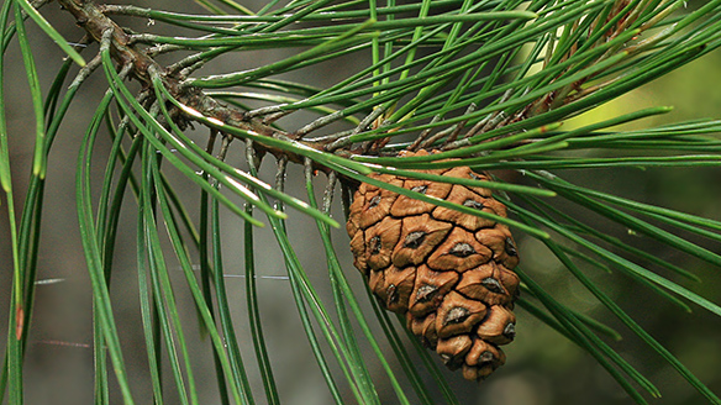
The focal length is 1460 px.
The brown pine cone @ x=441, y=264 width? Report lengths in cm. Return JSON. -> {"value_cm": 3.1}
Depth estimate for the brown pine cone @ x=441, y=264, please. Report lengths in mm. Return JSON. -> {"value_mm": 315}
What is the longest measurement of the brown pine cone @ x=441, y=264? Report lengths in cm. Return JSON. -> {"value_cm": 4.8}
